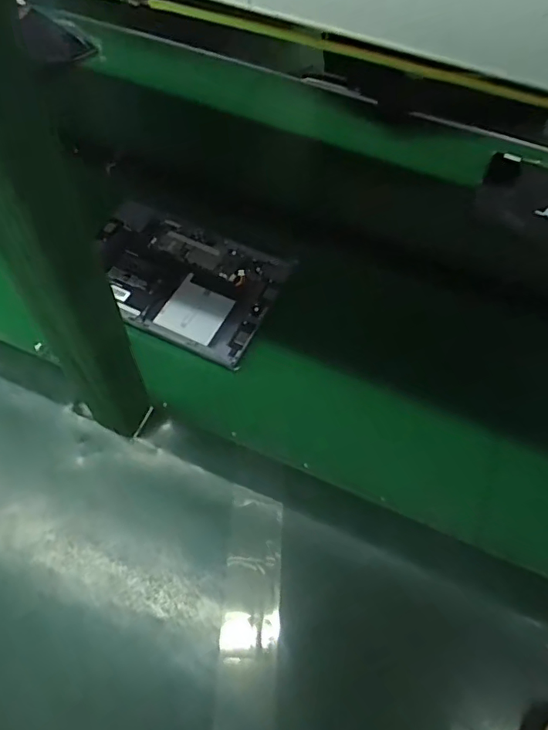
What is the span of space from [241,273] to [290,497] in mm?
281

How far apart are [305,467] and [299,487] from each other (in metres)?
0.024

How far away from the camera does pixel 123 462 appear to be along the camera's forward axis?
0.509 meters

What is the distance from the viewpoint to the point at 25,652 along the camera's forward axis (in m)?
0.454

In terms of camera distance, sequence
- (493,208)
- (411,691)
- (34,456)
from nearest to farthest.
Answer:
1. (411,691)
2. (34,456)
3. (493,208)

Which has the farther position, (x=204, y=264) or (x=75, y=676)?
(x=204, y=264)

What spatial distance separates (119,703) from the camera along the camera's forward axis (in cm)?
44.9

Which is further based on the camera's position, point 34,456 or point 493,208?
point 493,208

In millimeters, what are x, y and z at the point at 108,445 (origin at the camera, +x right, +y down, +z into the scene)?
(-167, 81, 512)

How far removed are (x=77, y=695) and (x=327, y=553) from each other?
0.839ft

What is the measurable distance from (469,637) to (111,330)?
1.381 ft

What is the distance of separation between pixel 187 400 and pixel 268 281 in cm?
18.5

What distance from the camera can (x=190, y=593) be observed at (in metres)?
0.477

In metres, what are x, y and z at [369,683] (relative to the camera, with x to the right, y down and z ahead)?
(0.086, 0.287, 0.457)

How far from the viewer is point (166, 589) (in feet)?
1.569

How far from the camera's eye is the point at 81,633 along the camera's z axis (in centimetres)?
46.7

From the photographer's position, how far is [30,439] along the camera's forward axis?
0.519 metres

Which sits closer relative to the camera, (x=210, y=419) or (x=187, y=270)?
(x=210, y=419)

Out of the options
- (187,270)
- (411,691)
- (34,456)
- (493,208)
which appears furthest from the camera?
(493,208)

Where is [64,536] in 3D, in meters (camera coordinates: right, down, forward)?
(-0.203, 0.166, 0.490)

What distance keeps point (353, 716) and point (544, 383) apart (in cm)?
64.9

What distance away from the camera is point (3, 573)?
47.3 cm

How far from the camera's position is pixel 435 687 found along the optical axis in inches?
17.82
